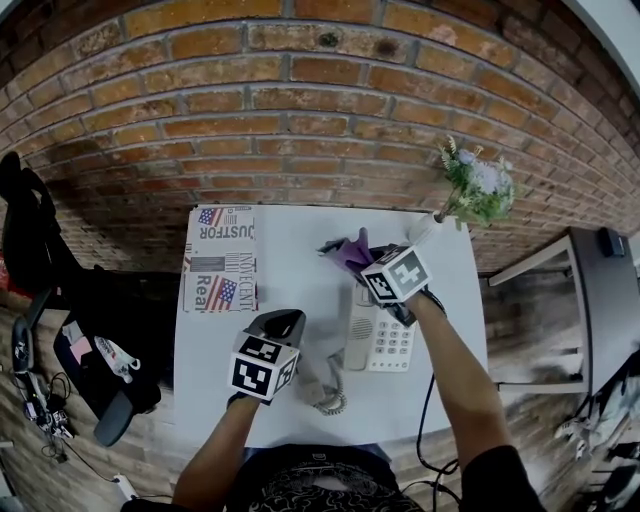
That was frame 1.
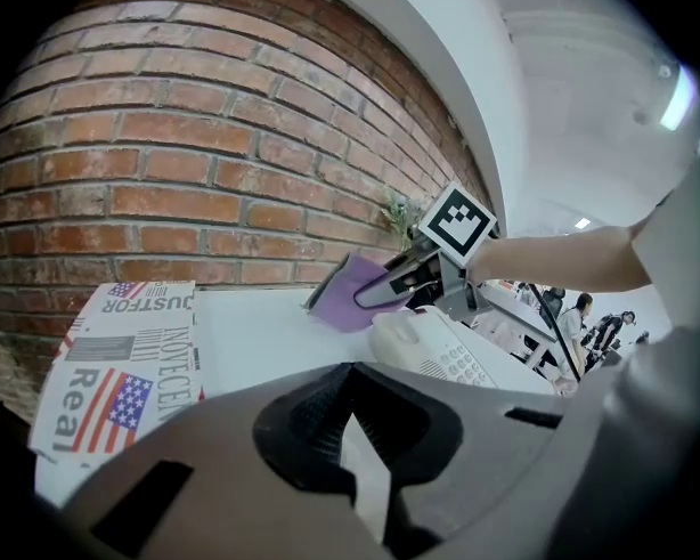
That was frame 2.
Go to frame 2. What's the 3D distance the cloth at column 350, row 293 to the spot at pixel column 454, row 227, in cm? 15.4 cm
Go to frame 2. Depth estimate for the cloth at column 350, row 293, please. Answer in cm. 24.2 cm
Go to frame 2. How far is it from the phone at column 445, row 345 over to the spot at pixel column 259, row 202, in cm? 40.0 cm
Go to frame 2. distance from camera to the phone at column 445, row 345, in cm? 24.3 cm
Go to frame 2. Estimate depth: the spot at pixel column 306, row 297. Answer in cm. 38.0 cm
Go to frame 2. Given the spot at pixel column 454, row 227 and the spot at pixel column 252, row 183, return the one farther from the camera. The spot at pixel column 252, row 183
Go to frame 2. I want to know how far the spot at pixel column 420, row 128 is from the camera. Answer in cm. 41.1 cm
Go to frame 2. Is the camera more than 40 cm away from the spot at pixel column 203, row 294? No
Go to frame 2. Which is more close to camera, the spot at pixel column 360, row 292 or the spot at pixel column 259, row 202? The spot at pixel column 360, row 292
